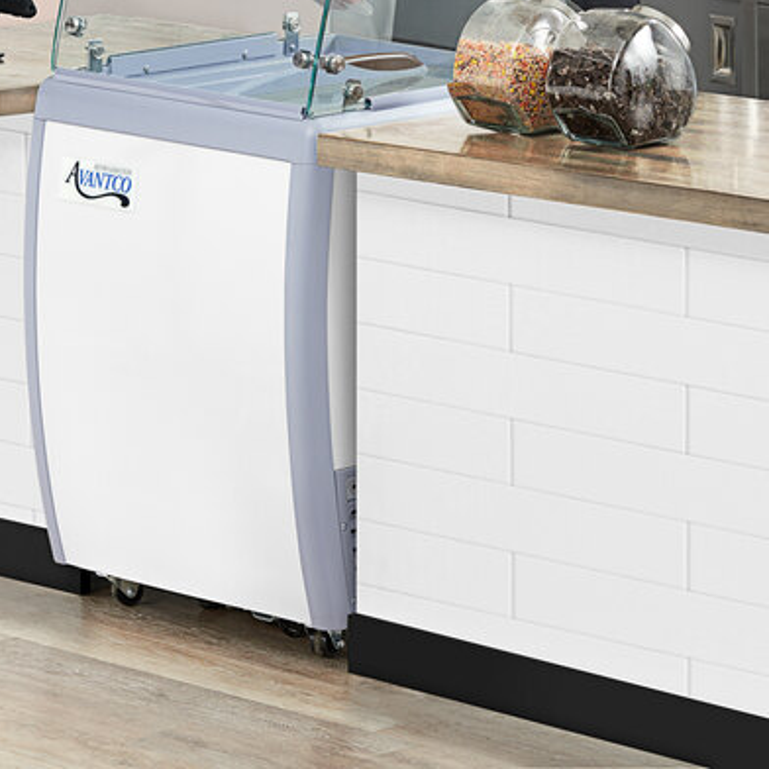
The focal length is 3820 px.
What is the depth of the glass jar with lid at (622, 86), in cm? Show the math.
Edges: (546, 80), (697, 80)
Real size ~ 19.4 cm
Size in the image = 697 - 546 = 151 px
Distance from the camera = focal length * real size / size in the image = 3820 * 19.4 / 151 = 490.8 cm
